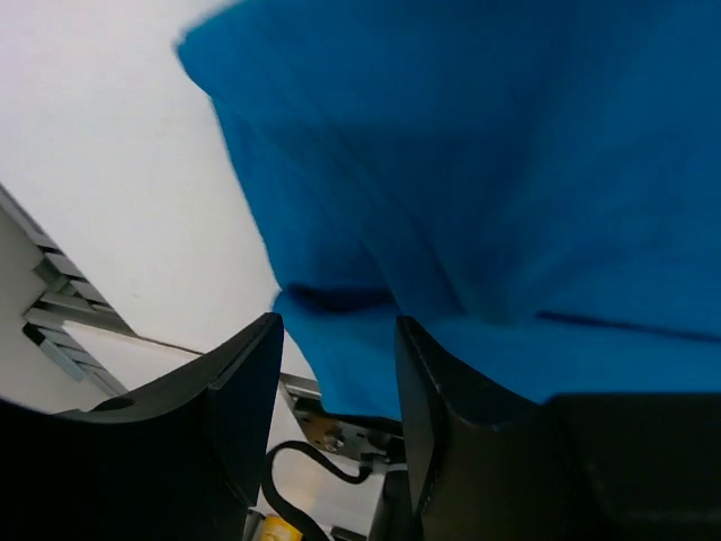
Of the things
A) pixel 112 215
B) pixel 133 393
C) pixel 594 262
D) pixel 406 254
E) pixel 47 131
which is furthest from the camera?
pixel 112 215

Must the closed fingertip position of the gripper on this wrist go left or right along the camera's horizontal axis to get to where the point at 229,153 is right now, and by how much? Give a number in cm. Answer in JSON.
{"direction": "left", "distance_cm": 3.5}

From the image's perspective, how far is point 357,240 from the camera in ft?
0.527

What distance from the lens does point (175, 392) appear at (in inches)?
3.24

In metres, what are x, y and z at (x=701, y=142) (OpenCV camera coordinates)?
(0.078, -0.030, 0.098)

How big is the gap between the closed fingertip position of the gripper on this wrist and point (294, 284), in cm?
4.6

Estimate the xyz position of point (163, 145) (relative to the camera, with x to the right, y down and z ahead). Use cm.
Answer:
(-6.9, -4.7, 16.1)

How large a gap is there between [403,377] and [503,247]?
0.171ft

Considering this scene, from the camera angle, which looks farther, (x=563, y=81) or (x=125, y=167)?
(x=125, y=167)

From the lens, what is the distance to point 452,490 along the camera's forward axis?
2.67 inches

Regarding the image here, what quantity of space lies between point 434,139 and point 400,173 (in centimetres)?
1.5

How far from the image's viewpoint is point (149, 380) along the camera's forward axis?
37.1cm

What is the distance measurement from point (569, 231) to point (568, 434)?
0.104 metres

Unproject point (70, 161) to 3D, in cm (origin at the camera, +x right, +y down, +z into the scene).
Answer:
(-12.1, -4.9, 18.8)

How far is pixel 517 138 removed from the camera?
11.2cm

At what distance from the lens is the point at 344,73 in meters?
0.115

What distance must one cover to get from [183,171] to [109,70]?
0.040 metres

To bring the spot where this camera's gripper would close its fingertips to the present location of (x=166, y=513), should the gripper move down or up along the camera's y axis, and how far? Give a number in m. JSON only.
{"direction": "down", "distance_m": 0.020}

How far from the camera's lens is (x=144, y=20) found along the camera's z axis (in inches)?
4.91

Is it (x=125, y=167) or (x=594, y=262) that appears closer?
(x=594, y=262)

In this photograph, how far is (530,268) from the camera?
14.4 cm

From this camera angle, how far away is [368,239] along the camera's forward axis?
6.07 inches

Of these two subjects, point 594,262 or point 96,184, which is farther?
point 96,184

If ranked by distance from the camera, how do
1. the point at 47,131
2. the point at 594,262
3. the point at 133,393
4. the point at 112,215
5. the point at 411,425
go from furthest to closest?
the point at 112,215, the point at 47,131, the point at 594,262, the point at 411,425, the point at 133,393

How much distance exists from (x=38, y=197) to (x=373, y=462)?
0.259 m

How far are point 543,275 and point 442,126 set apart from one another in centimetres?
6.2

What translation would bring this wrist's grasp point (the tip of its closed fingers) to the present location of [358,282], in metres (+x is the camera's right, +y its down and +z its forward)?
(0.008, -0.014, 0.029)
